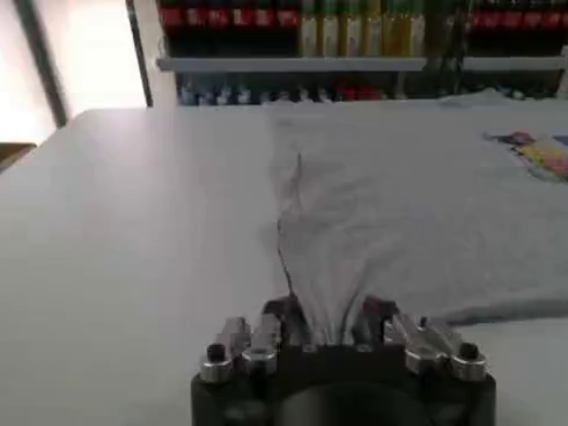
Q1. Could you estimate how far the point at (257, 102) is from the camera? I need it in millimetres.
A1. 1382 mm

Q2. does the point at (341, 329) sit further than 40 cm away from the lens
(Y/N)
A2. N

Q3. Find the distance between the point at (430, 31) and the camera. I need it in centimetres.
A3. 122.8 cm

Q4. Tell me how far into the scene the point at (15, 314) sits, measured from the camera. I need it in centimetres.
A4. 23.2 cm

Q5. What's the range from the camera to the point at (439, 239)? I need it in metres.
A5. 0.285 m

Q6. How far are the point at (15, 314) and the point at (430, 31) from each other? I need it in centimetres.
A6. 135.3 cm

